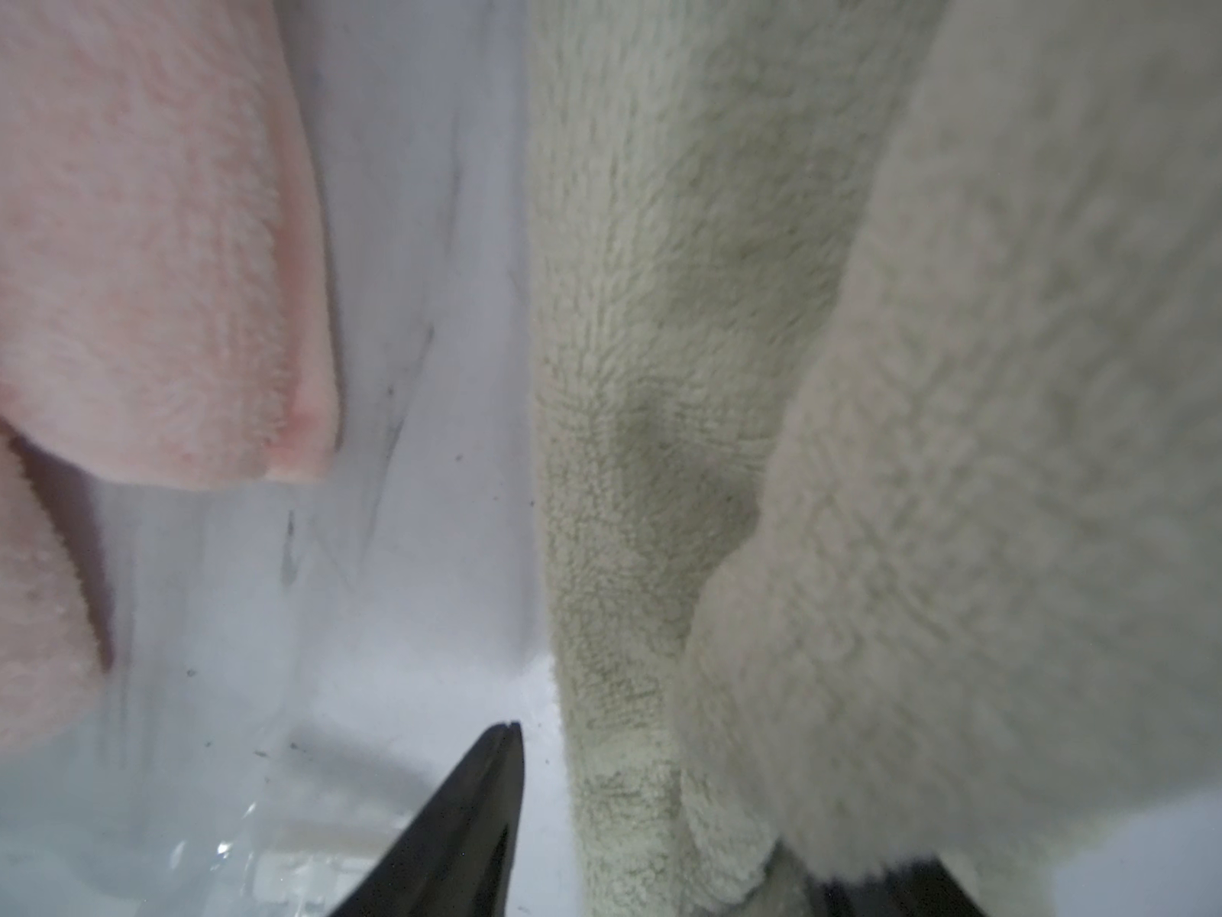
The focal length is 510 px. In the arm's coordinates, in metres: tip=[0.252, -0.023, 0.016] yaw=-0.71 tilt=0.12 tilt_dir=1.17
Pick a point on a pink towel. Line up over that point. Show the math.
Pink towel: pixel (120, 239)
Going straight down, the gripper lands at: (671, 691)
Offset right in the image ≈ -0.072 m
Offset up in the image ≈ 0.083 m
Image right, in the arm's axes = (cos(yaw), sin(yaw)) = (cos(-0.71), sin(-0.71)) = (0.758, -0.652)
Image up, in the arm's axes = (-sin(yaw), cos(yaw)) = (0.652, 0.758)
Move = offset right × image right + offset up × image up = -0.072 × (0.758, -0.652) + 0.083 × (0.652, 0.758) = (0.000, 0.110) m
Goal = tip + move = (0.252, -0.023) + (0.000, 0.110) = (0.252, 0.087) m
Length of the move = √(0.000² + 0.110²) = 0.110 m
Lined up before the move (within 0.02 m)? 0.110 ≥ 0.02, so no
